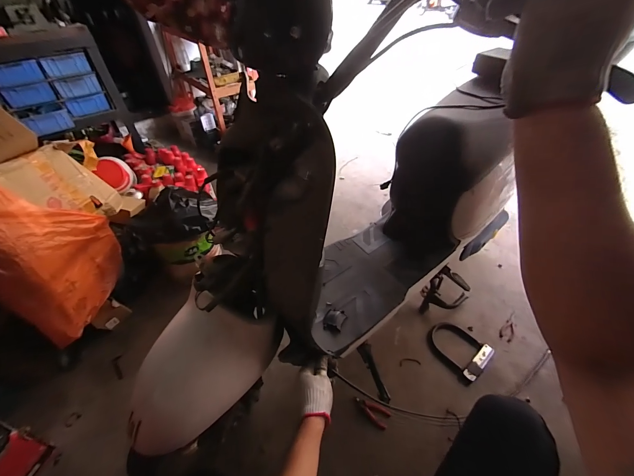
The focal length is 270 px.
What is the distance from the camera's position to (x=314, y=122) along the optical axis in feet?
1.126

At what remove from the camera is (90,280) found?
98.6cm

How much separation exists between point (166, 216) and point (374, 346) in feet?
3.122

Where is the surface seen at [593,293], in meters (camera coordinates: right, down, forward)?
(0.235, 0.047, 0.233)

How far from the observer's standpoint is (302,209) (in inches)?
14.47

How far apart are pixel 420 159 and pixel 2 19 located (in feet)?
6.383

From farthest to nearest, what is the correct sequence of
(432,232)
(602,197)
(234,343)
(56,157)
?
(56,157), (432,232), (234,343), (602,197)

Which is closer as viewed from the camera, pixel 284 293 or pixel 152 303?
pixel 284 293

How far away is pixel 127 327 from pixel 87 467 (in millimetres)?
465

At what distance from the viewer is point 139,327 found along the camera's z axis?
3.852 feet

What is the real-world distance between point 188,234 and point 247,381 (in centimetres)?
75.1

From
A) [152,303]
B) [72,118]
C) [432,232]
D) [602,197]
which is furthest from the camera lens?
[72,118]

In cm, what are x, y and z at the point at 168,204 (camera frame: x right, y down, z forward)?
(-57.8, -13.1, 107.6)

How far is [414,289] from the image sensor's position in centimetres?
119.7

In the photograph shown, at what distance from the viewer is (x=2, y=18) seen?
4.109ft

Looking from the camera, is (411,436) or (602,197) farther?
(411,436)

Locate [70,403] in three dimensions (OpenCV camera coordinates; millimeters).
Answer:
(-830, 556, 929)

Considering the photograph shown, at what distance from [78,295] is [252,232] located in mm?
878

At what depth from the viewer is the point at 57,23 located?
1412 millimetres

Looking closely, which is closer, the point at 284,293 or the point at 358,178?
the point at 284,293

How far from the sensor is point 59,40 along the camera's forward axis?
143.9 cm

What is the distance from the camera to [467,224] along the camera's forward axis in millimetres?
795

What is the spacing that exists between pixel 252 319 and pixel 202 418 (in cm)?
19.0
